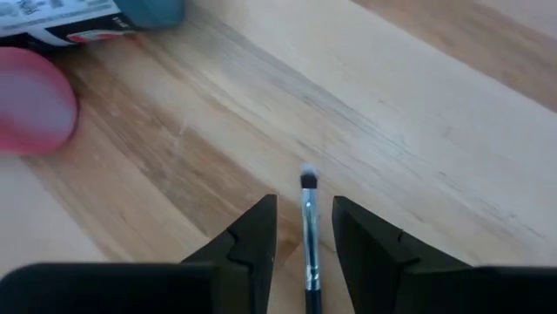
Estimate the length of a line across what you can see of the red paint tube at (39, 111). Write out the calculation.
Physical size ~ 5.0 cm
Edge pixels: (39, 55), (39, 153)
Apparent size = 153 - 55 = 98 px
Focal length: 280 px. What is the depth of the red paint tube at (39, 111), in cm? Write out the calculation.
Distance from the camera = focal length * physical size / apparent size = 280 * 5.0 / 98 = 14.3 cm
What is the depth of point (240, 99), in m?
0.141
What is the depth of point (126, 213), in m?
0.144
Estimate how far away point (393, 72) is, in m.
0.127
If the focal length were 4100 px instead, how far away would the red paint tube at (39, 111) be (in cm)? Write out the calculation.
Distance from the camera = focal length * physical size / apparent size = 4100 * 5.0 / 98 = 209.2 cm
